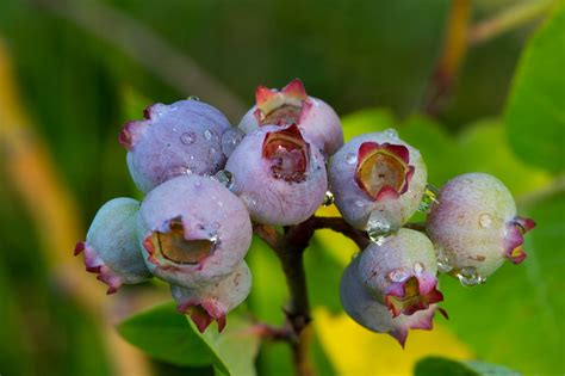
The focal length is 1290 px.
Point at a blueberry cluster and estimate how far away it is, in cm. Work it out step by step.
Position in the image: (290, 191)
Opposite edges: (104, 205), (526, 230)
Size in pixels = √((526 − 104)² + (230 − 205)²) = 423 px
Real size ≈ 4.3 cm
Distance from the camera = focal length × real size / size in pixels = 1290 × 4.3 / 423 = 13.1 cm
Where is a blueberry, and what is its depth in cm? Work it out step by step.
Position in the image: (193, 230)
Opposite edges: (140, 217), (249, 245)
Size in pixels = √((249 − 140)² + (245 − 217)²) = 113 px
Real size ≈ 1.1 cm
Distance from the camera = focal length × real size / size in pixels = 1290 × 1.1 / 113 = 12.6 cm
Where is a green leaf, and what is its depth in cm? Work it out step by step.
Position in the image: (166, 336)
Opposite edges: (126, 319), (212, 357)
Size in pixels = √((212 − 126)² + (357 − 319)²) = 94 px
Real size ≈ 1.2 cm
Distance from the camera = focal length × real size / size in pixels = 1290 × 1.2 / 94 = 16.5 cm
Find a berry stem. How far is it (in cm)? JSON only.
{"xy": [342, 229], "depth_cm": 13.8}
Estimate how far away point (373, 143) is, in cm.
12.9
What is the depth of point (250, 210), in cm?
12.8
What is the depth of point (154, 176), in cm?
13.3
